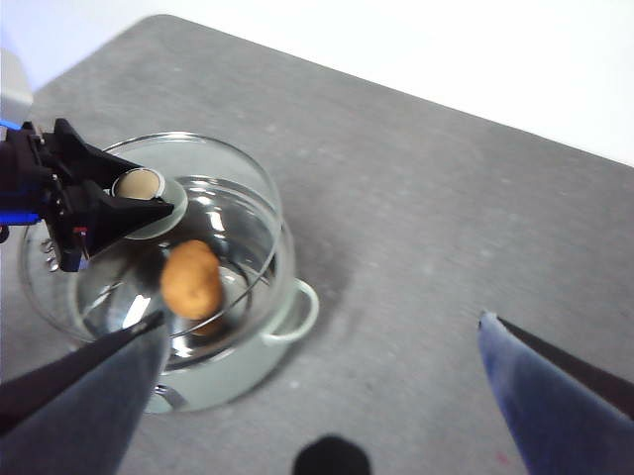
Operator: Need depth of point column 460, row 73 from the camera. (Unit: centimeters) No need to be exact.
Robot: ~76 centimeters.
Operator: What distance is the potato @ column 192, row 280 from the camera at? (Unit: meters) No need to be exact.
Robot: ~0.48 meters.
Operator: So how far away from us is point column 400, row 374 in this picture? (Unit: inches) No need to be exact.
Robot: ~21 inches.
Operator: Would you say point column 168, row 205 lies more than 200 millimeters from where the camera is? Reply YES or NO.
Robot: YES.
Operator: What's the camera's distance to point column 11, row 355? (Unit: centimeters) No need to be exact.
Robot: ~53 centimeters.
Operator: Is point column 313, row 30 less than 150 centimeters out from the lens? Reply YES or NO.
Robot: YES.
